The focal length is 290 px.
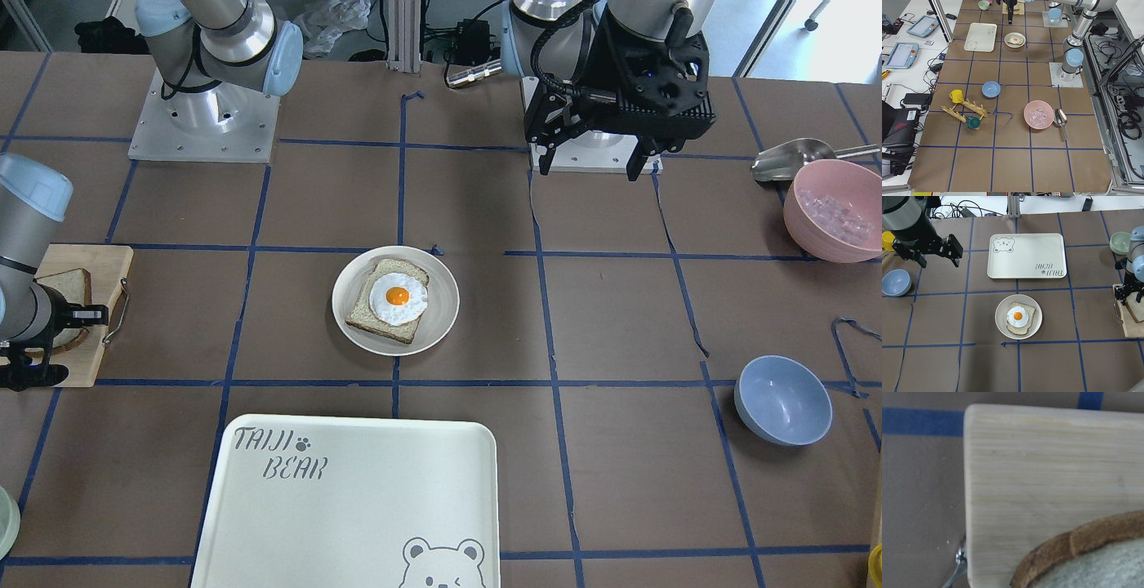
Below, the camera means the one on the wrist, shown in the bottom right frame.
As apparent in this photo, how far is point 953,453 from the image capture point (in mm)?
120

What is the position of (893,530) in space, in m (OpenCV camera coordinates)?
(-0.054, 0.018, 0.135)

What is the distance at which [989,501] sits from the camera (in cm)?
11.7

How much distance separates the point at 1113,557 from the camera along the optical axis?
0.392ft

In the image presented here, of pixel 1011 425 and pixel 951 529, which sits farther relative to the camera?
pixel 951 529

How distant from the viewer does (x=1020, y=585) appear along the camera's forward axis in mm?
128

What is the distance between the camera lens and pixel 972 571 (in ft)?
0.439

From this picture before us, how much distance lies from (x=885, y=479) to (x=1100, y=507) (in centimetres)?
9.0

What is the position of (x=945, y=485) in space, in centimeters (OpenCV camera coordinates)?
(-2.9, -0.2, 12.7)

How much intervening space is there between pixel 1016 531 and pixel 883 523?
60 millimetres

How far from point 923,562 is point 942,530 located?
2.2cm

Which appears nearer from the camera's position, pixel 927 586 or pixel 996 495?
pixel 996 495

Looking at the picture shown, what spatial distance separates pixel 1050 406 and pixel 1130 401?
0.107ft

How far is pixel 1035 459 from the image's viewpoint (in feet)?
0.362

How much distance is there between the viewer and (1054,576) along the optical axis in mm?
122

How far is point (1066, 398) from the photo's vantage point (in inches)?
4.44

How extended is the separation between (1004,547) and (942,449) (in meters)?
0.049

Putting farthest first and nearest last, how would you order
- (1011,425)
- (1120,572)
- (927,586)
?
(927,586), (1120,572), (1011,425)

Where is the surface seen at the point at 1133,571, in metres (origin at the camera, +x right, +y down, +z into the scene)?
(0.054, 0.037, 0.125)

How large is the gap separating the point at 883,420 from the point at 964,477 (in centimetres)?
3.7

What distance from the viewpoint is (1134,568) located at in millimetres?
124

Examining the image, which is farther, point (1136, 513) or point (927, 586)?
point (927, 586)

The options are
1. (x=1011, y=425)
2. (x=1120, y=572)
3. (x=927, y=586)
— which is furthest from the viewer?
(x=927, y=586)
